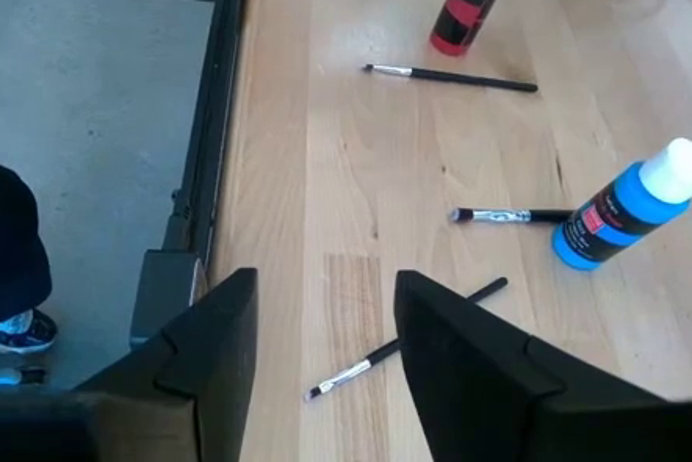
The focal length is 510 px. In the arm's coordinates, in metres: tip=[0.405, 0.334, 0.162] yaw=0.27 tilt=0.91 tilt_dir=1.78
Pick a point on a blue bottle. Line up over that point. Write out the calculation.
Blue bottle: at (642, 199)
Going straight down, the gripper lands at: (277, 421)
Offset right in the image ≈ 0.186 m
Offset up in the image ≈ 0.100 m
Image right, in the arm's axes = (cos(yaw), sin(yaw)) = (cos(0.27), sin(0.27)) = (0.964, 0.267)
Image up, in the arm's axes = (-sin(yaw), cos(yaw)) = (-0.267, 0.964)
Move = offset right × image right + offset up × image up = 0.186 × (0.964, 0.267) + 0.100 × (-0.267, 0.964) = (0.153, 0.146) m
Target = tip + move = (0.405, 0.334) + (0.153, 0.146) = (0.558, 0.480) m
Length of the move = √(0.153² + 0.146²) = 0.211 m
Lined up already (within 0.02 m)? 0.211 ≥ 0.02, so no
